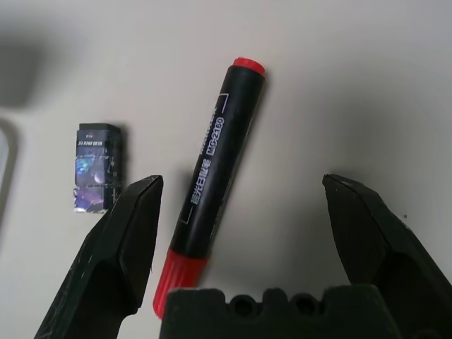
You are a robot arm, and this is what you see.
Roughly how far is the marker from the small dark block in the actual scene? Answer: 5.8 cm
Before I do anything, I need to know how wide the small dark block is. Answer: 2.3 cm
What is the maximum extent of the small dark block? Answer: 4.2 cm
